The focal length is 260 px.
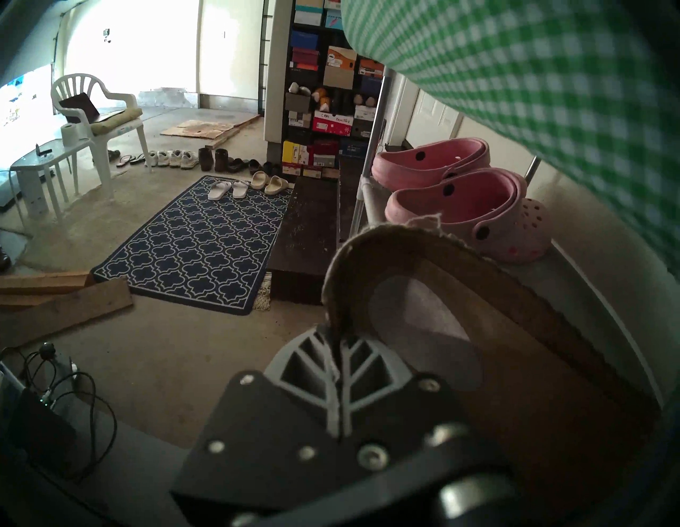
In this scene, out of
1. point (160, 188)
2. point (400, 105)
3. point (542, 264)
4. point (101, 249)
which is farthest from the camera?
point (160, 188)

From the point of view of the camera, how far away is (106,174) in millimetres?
1377

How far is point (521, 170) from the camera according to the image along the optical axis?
43.2 centimetres

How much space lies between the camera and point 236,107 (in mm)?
4084

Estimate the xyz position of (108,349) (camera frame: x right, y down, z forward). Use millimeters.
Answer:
(-795, 320, 768)

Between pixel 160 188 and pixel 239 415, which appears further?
pixel 160 188

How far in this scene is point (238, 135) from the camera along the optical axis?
3.007 m

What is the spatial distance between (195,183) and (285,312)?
1.356 metres

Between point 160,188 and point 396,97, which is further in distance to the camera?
point 160,188

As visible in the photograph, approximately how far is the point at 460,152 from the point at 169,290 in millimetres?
1138

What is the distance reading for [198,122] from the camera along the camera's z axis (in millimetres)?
3193

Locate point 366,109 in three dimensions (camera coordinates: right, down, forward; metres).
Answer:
(0.211, -1.044, 1.752)

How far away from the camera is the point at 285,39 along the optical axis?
152.2 centimetres

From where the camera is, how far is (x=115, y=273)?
3.360ft

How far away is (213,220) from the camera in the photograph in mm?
1478

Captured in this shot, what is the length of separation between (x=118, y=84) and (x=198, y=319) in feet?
17.638

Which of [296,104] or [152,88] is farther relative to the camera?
[152,88]

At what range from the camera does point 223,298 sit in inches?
41.31

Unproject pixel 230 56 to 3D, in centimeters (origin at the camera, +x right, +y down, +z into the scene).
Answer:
(-167.6, -317.4, 359.5)

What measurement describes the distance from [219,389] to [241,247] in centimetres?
74.5

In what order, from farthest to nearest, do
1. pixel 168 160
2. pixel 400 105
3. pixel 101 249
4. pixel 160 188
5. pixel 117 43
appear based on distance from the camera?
pixel 117 43, pixel 168 160, pixel 160 188, pixel 400 105, pixel 101 249

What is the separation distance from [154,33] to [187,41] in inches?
25.56

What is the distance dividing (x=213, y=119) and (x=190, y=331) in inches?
142.64
